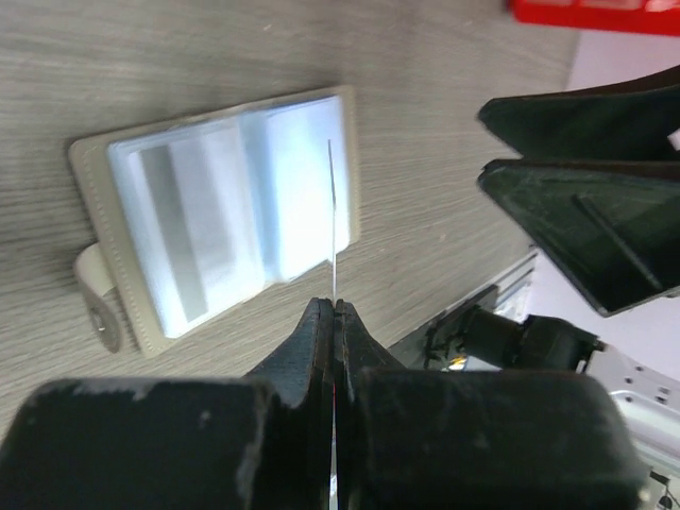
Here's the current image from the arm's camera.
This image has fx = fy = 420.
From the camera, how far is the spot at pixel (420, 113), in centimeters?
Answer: 33.0 centimeters.
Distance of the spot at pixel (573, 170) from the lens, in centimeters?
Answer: 15.2 centimeters.
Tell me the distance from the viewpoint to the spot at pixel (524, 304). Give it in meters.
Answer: 0.795 meters.
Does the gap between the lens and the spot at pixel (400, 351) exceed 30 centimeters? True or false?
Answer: True.
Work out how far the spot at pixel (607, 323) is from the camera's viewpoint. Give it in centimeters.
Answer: 71.2 centimeters.
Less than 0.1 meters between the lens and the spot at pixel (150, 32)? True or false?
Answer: False.
